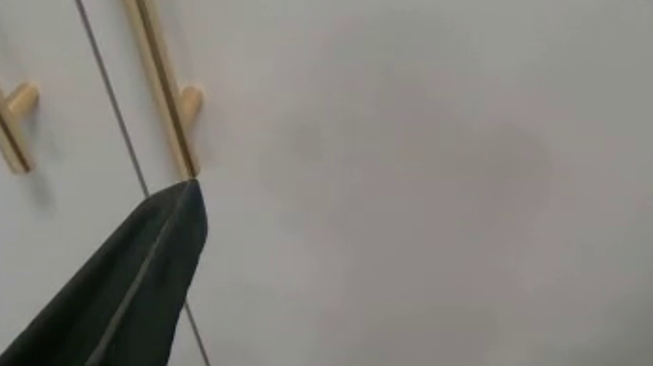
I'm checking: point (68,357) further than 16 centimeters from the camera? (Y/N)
N
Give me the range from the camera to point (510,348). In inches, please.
15.3 inches
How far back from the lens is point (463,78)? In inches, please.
10.5 inches
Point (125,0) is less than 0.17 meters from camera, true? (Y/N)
N
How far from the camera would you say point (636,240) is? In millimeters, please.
318 millimeters
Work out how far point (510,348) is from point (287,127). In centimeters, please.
21.6 centimeters
